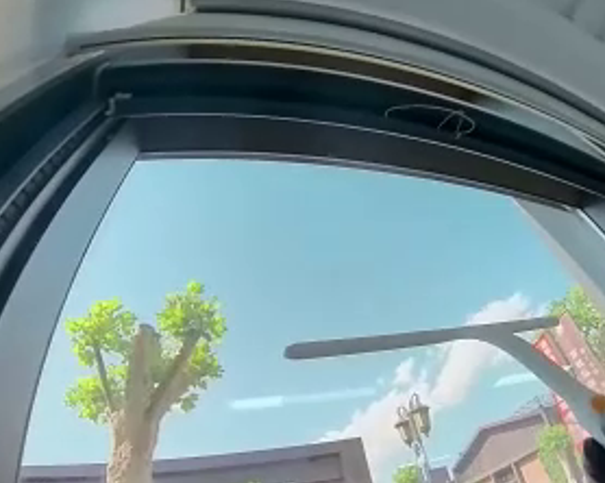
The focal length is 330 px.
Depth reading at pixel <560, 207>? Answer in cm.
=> The depth is 54.0 centimeters.
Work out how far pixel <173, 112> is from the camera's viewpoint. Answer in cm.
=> It's roughly 34.4 centimeters from the lens.
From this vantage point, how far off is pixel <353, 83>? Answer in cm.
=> Around 38.0 centimeters.
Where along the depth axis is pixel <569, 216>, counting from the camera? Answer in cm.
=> It's roughly 54.5 centimeters from the lens.
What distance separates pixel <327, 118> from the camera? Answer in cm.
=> It's roughly 36.7 centimeters from the lens.
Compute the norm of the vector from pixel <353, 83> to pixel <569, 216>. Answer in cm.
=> Straight line: 49.9 centimeters.
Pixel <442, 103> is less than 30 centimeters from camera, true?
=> No
